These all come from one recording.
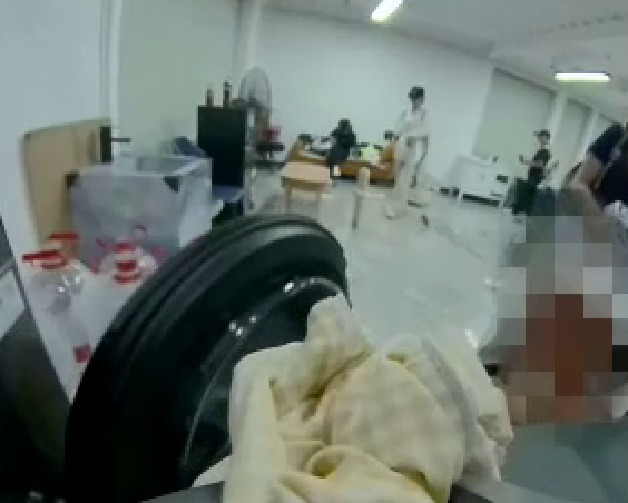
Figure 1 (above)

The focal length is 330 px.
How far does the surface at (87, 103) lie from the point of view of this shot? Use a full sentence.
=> The surface at (87, 103) lies at roughly 1.41 metres from the camera.
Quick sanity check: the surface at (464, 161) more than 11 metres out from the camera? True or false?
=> false
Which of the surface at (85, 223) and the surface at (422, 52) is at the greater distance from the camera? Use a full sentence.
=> Depth comparison of the surface at (85, 223) and the surface at (422, 52): the farther is the surface at (422, 52).
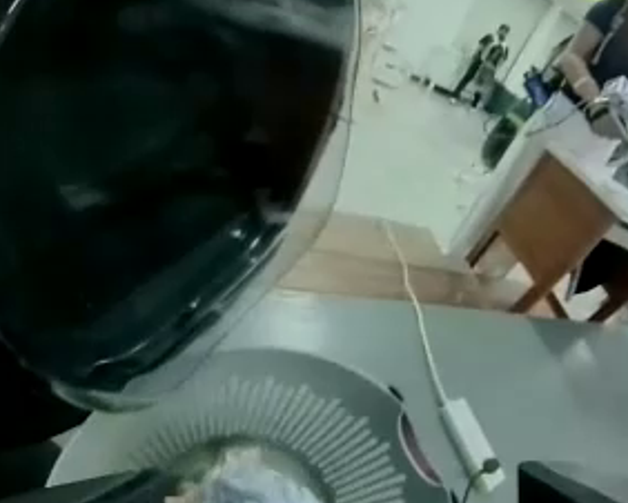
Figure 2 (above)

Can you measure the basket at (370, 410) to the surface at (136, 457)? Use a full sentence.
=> The 3D distance between the basket at (370, 410) and the surface at (136, 457) comes to 0.27 metres.
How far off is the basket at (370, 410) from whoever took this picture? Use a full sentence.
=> From the lens, the basket at (370, 410) is about 0.34 metres away.
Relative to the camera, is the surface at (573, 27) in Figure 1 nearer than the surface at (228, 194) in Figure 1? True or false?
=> false
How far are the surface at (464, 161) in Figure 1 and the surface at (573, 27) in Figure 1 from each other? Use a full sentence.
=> The Euclidean distance from the surface at (464, 161) in Figure 1 to the surface at (573, 27) in Figure 1 measures 2.74 metres.
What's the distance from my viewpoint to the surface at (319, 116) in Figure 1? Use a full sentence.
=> The camera is separated from the surface at (319, 116) in Figure 1 by 5.51 metres.
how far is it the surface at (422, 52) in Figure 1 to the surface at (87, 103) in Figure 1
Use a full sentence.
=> A string stretched from the surface at (422, 52) in Figure 1 to the surface at (87, 103) in Figure 1 would measure 5.29 metres.
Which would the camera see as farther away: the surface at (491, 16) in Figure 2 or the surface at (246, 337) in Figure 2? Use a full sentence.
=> Between the surface at (491, 16) in Figure 2 and the surface at (246, 337) in Figure 2, the object deeper in the scene is the surface at (491, 16) in Figure 2.
